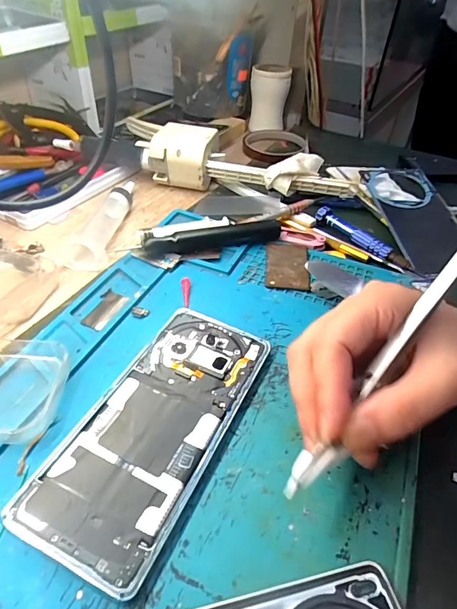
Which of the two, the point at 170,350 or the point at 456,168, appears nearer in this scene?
the point at 170,350

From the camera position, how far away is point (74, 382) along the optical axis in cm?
24.9

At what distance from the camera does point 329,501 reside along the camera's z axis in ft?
0.67

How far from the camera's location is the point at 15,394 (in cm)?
23.8

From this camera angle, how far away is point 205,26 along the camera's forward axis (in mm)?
496

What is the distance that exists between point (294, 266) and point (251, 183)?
0.435ft

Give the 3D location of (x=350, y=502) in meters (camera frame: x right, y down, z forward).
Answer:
(0.062, 0.101, 0.205)

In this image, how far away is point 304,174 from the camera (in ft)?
1.34

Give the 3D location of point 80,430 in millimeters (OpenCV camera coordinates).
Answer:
(-80, 69, 218)

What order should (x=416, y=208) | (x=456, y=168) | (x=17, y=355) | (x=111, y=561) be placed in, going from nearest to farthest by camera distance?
(x=111, y=561) < (x=17, y=355) < (x=416, y=208) < (x=456, y=168)

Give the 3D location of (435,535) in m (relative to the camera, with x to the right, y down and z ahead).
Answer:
(0.102, 0.114, 0.198)

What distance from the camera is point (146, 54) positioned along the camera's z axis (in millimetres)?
615

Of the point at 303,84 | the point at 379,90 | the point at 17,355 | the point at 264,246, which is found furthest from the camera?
the point at 379,90

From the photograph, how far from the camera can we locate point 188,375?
24.9cm

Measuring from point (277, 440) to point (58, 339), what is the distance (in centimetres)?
15.8

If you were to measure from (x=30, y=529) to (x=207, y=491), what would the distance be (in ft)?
0.27

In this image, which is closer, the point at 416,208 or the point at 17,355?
the point at 17,355

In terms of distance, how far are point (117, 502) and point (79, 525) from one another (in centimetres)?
1.9

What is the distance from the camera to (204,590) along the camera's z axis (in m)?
0.17

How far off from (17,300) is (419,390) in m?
0.26

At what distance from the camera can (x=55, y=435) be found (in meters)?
0.22

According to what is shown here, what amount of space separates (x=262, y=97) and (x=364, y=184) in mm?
217

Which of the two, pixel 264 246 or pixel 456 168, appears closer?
pixel 264 246
